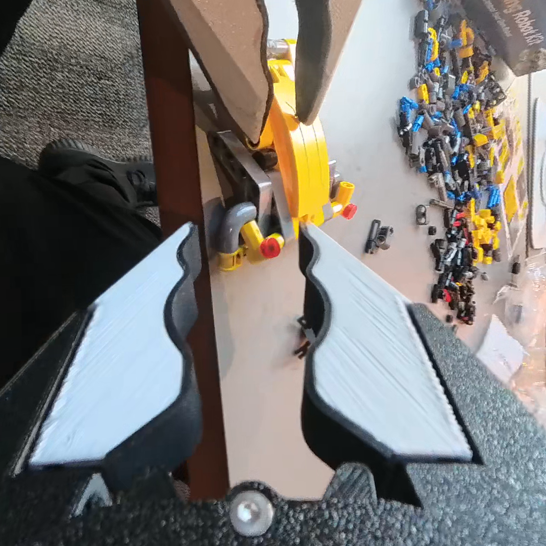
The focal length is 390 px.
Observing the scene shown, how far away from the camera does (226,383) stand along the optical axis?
6.37 inches

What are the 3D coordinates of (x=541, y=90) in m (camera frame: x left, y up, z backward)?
(-0.406, 0.280, -0.607)

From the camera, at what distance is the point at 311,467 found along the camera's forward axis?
0.21 metres

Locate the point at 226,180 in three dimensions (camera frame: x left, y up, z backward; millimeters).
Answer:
(19, 37, -154)

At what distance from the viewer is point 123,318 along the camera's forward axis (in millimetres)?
89

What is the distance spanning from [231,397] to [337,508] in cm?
11.6

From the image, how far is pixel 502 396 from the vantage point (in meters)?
0.08

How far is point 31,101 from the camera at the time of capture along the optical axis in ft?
2.23

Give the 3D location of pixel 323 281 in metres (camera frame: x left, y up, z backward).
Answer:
(-0.013, -0.002, -0.104)

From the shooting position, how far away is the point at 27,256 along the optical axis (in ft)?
0.67

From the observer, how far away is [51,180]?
0.27 metres

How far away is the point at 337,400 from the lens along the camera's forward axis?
2.87 inches

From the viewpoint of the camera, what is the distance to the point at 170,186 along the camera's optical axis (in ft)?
0.52
